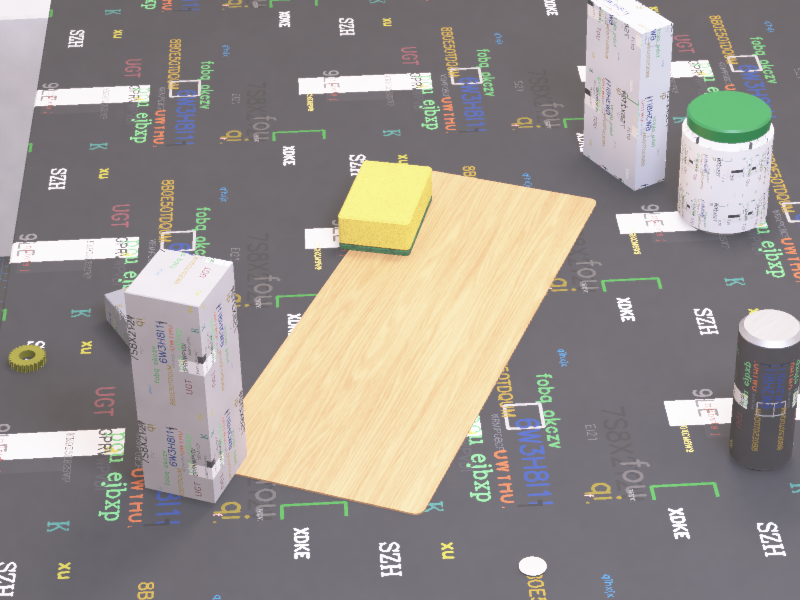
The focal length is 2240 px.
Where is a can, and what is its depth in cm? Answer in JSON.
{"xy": [765, 390], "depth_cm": 182.5}
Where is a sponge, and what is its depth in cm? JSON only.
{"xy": [385, 208], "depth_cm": 215.6}
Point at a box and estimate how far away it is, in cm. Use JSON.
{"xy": [627, 90], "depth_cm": 220.1}
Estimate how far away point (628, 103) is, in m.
2.21
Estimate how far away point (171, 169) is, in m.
2.30
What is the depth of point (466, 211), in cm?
222.1
